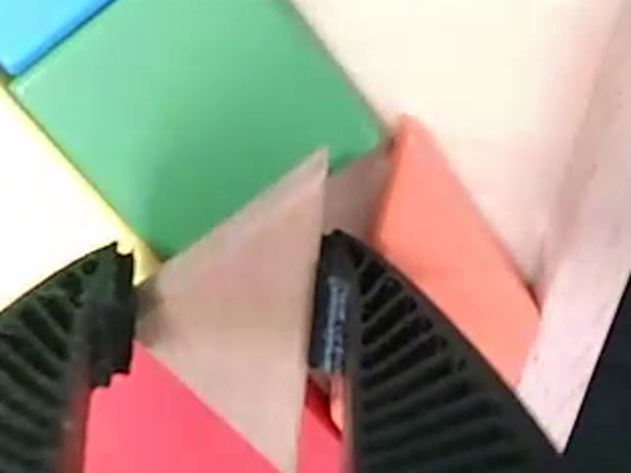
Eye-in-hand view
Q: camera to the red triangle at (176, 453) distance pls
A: 6in.
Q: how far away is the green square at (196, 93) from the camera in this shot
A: 5in.
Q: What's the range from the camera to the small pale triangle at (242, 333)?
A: 5in.
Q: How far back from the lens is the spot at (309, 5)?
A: 5in.
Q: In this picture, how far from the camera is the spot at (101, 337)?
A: 4in.
